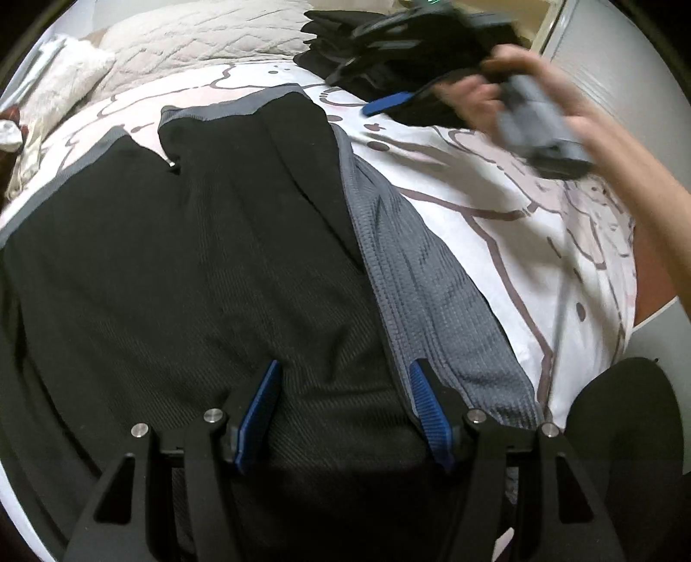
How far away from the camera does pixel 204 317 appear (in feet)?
0.376

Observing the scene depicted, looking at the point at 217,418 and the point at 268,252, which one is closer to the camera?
the point at 217,418

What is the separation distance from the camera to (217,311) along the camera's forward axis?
0.388 ft

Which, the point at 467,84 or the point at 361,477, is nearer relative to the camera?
the point at 361,477

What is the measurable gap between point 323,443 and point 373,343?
0.052 m

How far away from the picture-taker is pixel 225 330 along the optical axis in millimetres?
115

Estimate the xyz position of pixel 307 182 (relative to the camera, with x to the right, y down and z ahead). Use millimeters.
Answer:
(-25, -81, 176)

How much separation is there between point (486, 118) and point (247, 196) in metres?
0.174

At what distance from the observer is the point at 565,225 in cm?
25.6

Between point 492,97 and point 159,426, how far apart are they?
0.882ft

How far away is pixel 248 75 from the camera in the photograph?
335mm

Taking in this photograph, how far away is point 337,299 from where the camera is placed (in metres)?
0.134

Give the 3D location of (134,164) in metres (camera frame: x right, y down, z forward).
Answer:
(-0.189, -0.119, 0.163)

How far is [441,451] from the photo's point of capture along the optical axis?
2.71 inches

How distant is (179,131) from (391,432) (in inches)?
12.30

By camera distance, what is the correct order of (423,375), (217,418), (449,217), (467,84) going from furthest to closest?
(449,217) > (467,84) > (423,375) > (217,418)

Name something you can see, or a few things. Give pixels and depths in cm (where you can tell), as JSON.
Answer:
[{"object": "quilted pillow", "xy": [194, 39]}, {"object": "white cupboard door", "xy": [604, 65]}, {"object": "printed bedsheet", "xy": [518, 242], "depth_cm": 20.6}]

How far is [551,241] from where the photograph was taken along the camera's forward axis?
0.734 ft
